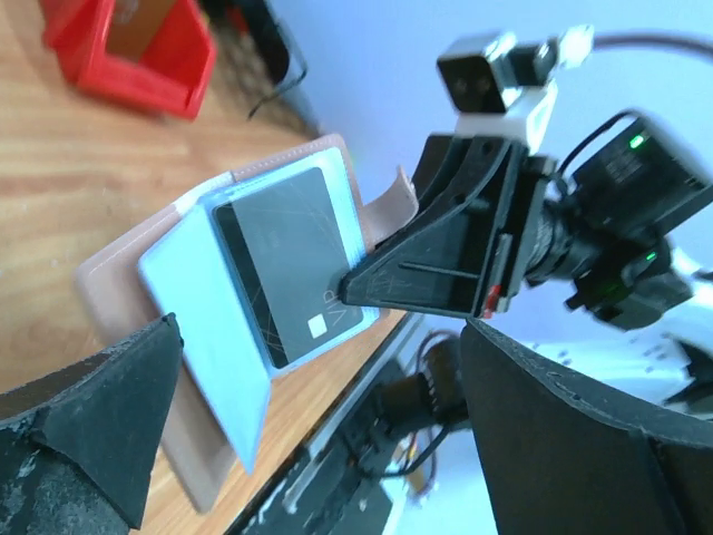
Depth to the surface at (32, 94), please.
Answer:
334 millimetres
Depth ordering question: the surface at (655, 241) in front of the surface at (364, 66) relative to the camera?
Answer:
yep
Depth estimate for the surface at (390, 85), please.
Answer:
788 millimetres
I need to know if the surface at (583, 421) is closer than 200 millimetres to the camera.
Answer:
yep
